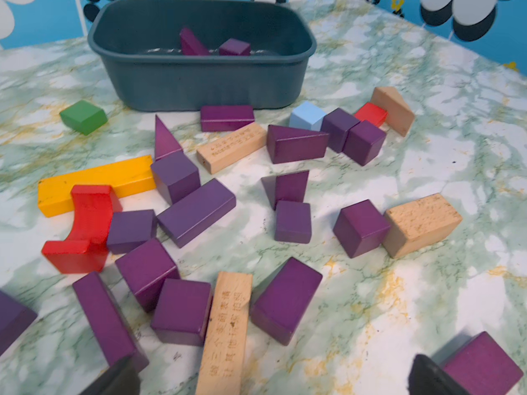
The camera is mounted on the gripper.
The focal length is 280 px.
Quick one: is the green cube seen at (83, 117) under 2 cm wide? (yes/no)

no

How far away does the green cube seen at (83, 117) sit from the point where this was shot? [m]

0.290

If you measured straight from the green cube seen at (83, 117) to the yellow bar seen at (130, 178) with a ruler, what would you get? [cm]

10.5

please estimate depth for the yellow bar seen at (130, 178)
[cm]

24.6

